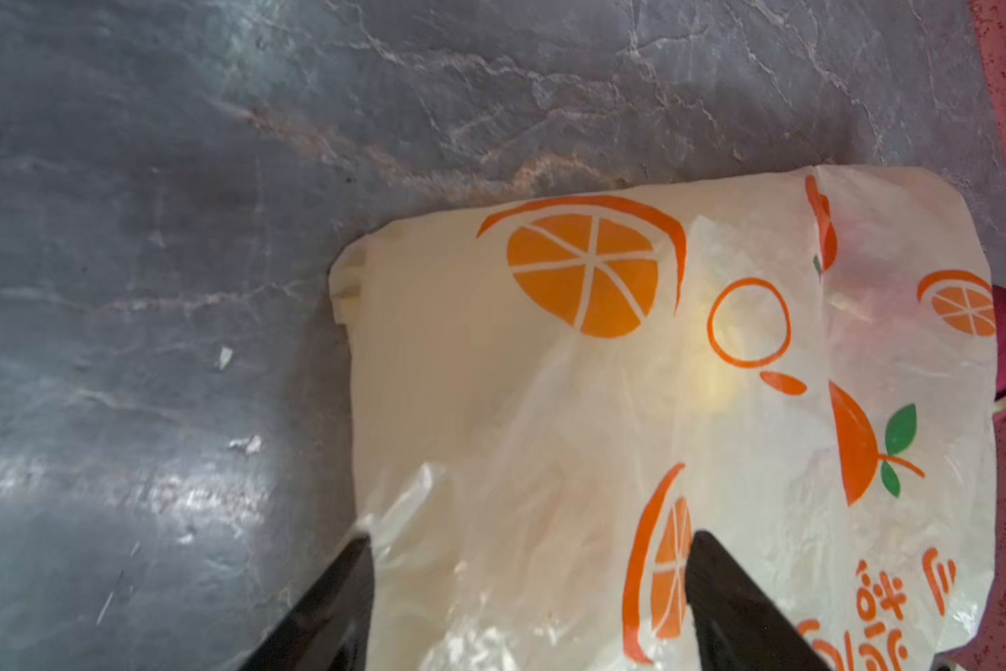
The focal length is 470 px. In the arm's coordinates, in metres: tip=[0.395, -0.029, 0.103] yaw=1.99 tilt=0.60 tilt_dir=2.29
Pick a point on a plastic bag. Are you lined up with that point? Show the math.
Plastic bag: pixel (645, 364)
Going straight down, the gripper lands at: (392, 378)
Error right in the picture ≈ 0.051 m
Error up in the picture ≈ 0.020 m
Picture right, in the arm's axes = (cos(yaw), sin(yaw)) = (cos(1.99), sin(1.99)) = (-0.407, 0.913)
Picture up, in the arm's axes = (-sin(yaw), cos(yaw)) = (-0.913, -0.407)
Move = error right × picture right + error up × picture up = 0.051 × (-0.407, 0.913) + 0.020 × (-0.913, -0.407) = (-0.039, 0.038) m
New position = tip + move = (0.395, -0.029) + (-0.039, 0.038) = (0.356, 0.009) m
Length of the move = √((-0.039)² + 0.038²) = 0.054 m
Lined up (within 0.02 m)? 0.054 ≥ 0.02, so no
